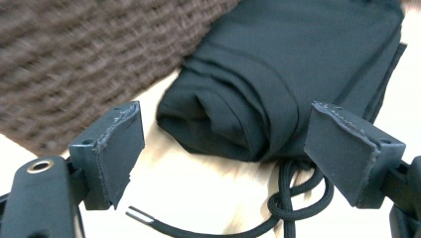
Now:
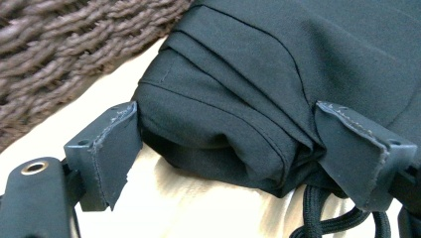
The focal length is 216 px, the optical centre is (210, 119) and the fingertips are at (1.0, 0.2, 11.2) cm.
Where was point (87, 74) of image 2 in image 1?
[134, 90]
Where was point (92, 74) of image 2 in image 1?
[136, 91]
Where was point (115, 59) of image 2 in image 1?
[152, 80]
